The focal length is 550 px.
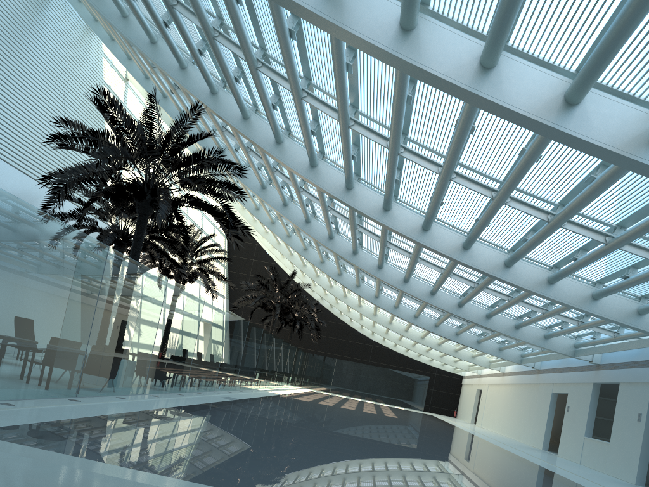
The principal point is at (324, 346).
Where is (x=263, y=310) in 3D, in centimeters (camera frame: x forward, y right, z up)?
(4361, -483, 284)

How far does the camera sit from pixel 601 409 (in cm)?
1906

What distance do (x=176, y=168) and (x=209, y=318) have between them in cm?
456

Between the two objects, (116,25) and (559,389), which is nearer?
(116,25)

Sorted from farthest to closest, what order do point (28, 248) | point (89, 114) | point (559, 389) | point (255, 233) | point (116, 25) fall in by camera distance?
point (255, 233)
point (89, 114)
point (559, 389)
point (116, 25)
point (28, 248)

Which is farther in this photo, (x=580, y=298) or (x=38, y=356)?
(x=580, y=298)

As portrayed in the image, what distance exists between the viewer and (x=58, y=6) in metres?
20.1

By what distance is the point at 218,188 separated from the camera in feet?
44.6

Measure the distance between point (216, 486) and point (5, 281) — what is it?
165 inches

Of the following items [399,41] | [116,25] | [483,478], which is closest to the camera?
[399,41]

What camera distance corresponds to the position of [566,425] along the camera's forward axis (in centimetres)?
1929

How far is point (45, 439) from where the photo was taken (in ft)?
19.1

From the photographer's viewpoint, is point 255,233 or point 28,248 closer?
point 28,248

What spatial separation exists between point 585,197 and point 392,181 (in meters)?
3.80

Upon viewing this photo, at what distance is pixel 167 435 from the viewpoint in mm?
7611

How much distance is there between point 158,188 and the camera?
11.7 meters

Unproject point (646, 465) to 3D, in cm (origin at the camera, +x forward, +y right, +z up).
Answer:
(1390, 809, -299)

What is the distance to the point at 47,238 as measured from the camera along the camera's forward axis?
7.79 meters

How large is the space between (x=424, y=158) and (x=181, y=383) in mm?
8720

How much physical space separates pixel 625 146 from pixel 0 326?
25.1 feet

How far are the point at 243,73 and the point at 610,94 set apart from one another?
7.61m

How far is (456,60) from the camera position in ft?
19.3

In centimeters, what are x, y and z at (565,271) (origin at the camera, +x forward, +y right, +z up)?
(1067, 466, 144)
